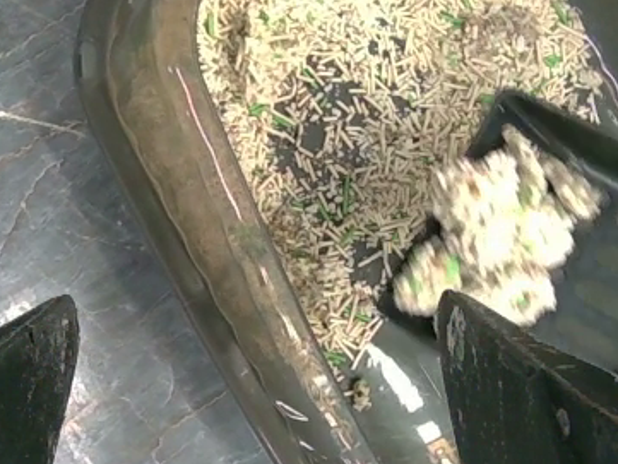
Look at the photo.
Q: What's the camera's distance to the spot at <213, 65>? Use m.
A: 0.285 m
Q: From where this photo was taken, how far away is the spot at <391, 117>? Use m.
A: 0.312 m
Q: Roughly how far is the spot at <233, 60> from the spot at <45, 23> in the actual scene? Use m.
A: 0.083 m
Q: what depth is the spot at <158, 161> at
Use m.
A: 0.208 m
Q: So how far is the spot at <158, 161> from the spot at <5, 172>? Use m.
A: 0.108 m
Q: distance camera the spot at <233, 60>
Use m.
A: 0.291 m
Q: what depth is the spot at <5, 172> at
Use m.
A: 0.279 m
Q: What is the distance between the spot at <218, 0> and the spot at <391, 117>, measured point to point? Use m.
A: 0.093 m
